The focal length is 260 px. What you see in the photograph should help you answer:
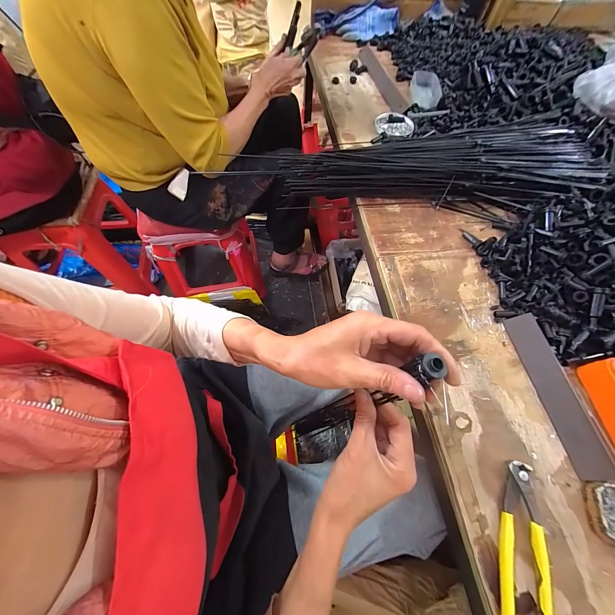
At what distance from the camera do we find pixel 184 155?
56.8 cm

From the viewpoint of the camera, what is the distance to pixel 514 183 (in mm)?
504

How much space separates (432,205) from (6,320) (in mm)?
597

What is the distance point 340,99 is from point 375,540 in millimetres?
913

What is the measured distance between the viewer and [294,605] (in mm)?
238

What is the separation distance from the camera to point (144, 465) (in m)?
0.19

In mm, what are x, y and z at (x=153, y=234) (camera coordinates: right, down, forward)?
(-474, -225, 814)

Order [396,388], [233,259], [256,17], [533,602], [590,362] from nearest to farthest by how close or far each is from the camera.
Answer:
[396,388]
[533,602]
[590,362]
[233,259]
[256,17]

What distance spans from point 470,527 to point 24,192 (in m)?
1.11

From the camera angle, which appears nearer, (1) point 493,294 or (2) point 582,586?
(2) point 582,586

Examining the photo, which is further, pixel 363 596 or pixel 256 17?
pixel 256 17

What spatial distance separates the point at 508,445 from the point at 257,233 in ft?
4.17

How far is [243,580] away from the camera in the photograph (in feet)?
1.31

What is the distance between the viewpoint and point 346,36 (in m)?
0.81

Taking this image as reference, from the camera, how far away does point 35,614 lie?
0.448 ft

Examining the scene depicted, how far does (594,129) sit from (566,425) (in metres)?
0.65

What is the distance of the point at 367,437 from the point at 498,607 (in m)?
0.23

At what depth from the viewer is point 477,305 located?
1.424 feet

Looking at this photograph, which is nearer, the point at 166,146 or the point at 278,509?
the point at 278,509

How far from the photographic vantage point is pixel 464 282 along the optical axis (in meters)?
0.45

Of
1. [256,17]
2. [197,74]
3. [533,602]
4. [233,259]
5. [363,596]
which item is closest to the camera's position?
[533,602]

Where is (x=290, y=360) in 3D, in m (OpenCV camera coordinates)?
(-0.015, 0.046, 0.230)

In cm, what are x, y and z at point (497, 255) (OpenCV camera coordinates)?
(33.2, -9.1, 46.0)
